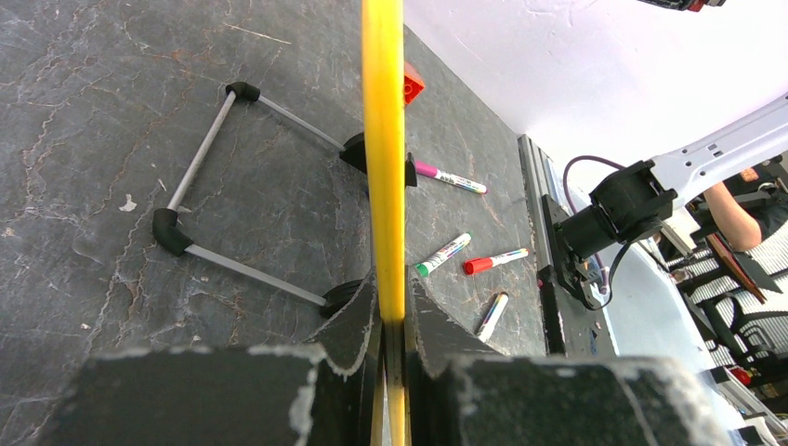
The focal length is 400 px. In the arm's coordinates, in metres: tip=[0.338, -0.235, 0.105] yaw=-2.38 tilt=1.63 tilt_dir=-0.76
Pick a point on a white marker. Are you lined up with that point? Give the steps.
White marker: at (488, 324)
Where the gripper would land if lowered straight down: (280, 367)
Offset right in the picture ≈ 0.171 m
Offset up in the picture ≈ 0.084 m
Picture right, in the arm's axes = (cos(yaw), sin(yaw)) = (cos(-2.38), sin(-2.38)) = (-0.724, -0.690)
Picture up, in the arm's axes = (-sin(yaw), cos(yaw)) = (0.690, -0.724)
Move = offset right × picture right + offset up × picture up = 0.171 × (-0.724, -0.690) + 0.084 × (0.690, -0.724) = (-0.066, -0.179) m
Goal = tip + move = (0.338, -0.235) + (-0.066, -0.179) = (0.272, -0.414) m
Length of the move = √((-0.066)² + (-0.179)²) = 0.191 m
Lined up (within 0.02 m)? 0.191 ≥ 0.02, so no
